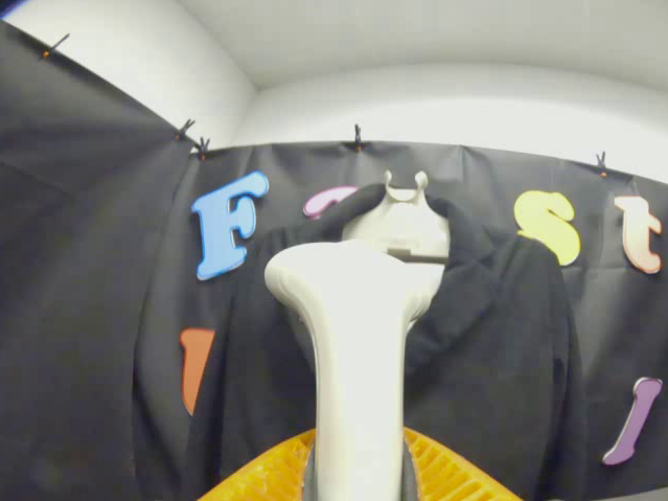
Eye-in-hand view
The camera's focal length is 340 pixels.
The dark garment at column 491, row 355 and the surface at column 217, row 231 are 82.7 centimetres apart.
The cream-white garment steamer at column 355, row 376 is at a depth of 11.5 centimetres.
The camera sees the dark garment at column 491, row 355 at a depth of 28.7 centimetres.
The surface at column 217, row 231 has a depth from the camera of 93.1 centimetres.
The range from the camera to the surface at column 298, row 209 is 96.8 centimetres.
